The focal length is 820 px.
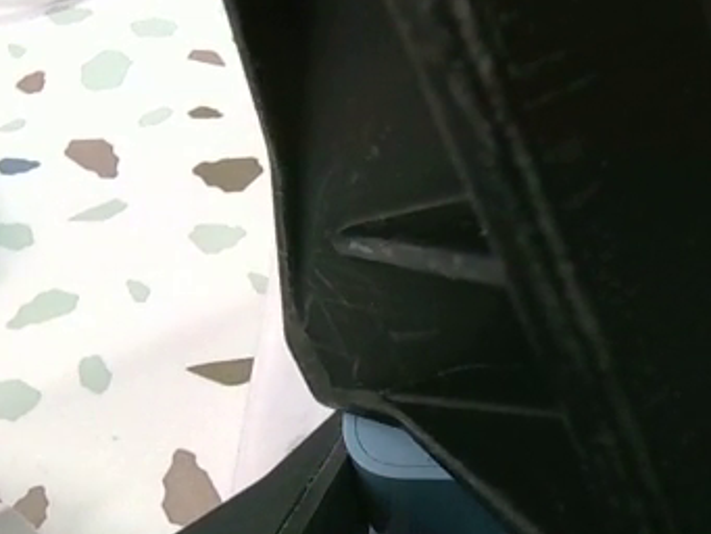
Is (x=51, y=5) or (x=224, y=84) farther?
(x=51, y=5)

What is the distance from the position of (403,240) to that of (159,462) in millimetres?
137

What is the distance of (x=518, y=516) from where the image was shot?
65 millimetres

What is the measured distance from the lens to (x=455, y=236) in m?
0.067

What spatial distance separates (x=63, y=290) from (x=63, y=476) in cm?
5.4

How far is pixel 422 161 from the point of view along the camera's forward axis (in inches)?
2.74

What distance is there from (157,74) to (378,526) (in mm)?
196

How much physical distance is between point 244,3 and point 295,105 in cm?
1.2

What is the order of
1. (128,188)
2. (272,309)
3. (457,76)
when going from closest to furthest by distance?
(457,76), (272,309), (128,188)

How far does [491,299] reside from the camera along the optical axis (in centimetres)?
7.1

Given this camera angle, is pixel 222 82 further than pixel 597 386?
Yes

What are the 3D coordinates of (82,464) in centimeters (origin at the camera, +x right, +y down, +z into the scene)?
(-6.1, 4.5, 19.5)

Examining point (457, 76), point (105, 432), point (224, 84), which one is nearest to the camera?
point (457, 76)

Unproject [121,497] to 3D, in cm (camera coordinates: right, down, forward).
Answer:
(-5.1, 5.1, 18.9)

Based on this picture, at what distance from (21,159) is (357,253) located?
0.200 metres

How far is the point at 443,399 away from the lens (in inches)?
3.40

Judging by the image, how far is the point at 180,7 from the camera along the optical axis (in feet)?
0.999

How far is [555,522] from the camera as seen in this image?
61mm

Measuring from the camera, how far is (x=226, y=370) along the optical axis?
208 mm

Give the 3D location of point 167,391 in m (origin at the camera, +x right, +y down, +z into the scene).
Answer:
(-0.044, 0.030, 0.206)

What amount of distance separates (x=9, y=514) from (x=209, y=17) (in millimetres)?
193

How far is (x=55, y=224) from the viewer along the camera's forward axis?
0.791ft
